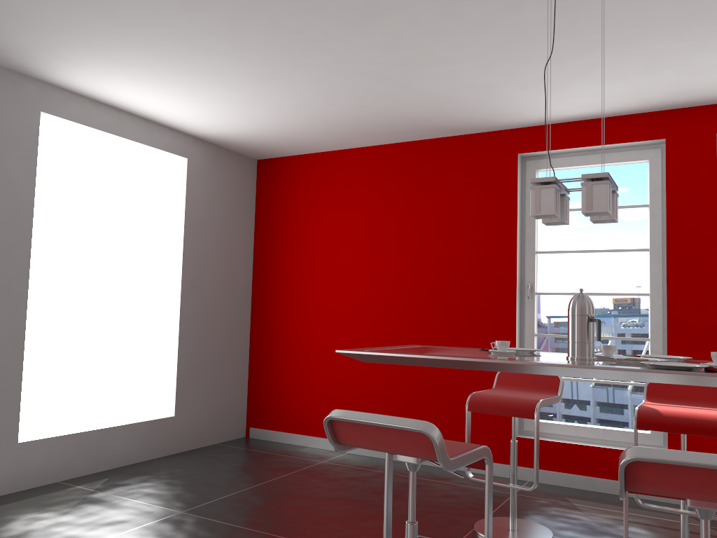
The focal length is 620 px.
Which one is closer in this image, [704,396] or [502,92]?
[704,396]

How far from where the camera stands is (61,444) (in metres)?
4.11

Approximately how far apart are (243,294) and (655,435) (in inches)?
140

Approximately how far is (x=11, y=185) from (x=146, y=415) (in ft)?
6.87

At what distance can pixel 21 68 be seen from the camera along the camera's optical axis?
150 inches

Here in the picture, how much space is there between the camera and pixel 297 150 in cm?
554

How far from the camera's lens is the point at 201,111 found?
14.9 feet

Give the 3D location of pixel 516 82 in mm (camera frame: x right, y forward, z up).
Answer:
(967, 3802, 1143)

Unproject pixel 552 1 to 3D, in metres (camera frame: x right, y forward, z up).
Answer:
(0.88, 2.83, 1.22)

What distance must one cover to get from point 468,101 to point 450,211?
3.30 ft

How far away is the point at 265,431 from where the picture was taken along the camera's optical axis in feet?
18.4

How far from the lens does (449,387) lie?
15.8 feet

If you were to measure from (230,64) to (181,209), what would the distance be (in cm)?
178

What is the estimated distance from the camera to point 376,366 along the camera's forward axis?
513cm

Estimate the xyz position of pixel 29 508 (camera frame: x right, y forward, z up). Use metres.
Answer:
(-1.87, 3.52, -1.36)

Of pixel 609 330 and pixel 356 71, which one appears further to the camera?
pixel 609 330

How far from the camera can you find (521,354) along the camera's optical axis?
2745 millimetres

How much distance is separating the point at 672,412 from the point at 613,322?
1.51 meters

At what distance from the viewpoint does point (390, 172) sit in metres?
5.22

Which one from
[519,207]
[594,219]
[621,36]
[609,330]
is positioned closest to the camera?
[594,219]

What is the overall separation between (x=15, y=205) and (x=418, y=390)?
313cm

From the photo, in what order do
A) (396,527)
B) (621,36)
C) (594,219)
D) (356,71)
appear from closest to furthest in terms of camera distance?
(594,219)
(621,36)
(396,527)
(356,71)

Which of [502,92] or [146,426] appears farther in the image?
[146,426]
